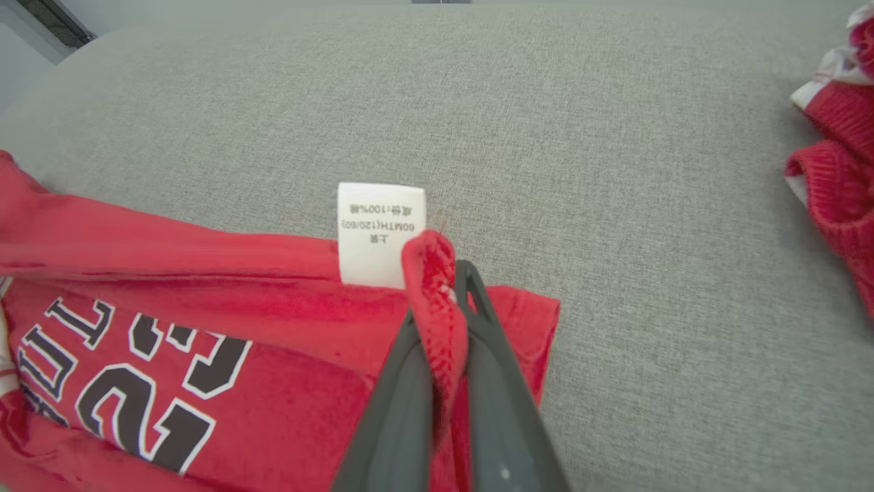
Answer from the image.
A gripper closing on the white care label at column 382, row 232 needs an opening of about 0.02 m.
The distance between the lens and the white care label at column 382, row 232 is 0.10 m.
